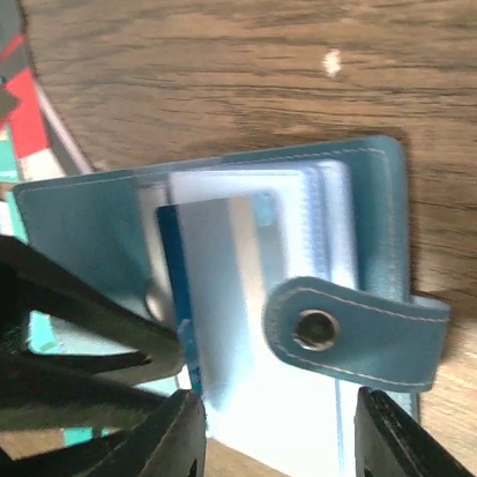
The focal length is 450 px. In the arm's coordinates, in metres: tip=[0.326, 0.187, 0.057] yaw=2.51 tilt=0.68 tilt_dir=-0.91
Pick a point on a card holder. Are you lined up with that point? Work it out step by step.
Card holder: pixel (384, 343)
Where the gripper would land, going straight down: (326, 380)
Error right in the picture ≈ 0.011 m
Error up in the picture ≈ 0.010 m
Picture right, in the arm's axes = (cos(yaw), sin(yaw)) = (cos(2.51), sin(2.51)) = (-0.807, 0.590)
Picture up, in the arm's axes = (-sin(yaw), cos(yaw)) = (-0.590, -0.807)
Move = error right * picture right + error up * picture up = 0.011 * (-0.807, 0.590) + 0.010 * (-0.590, -0.807) = (-0.015, -0.002) m
New position = tip + move = (0.326, 0.187) + (-0.015, -0.002) = (0.311, 0.185) m
Distance to move = sqrt((-0.015)^2 + (-0.002)^2) = 0.015 m
Lined up (within 0.02 m)? 0.015 < 0.02, so yes
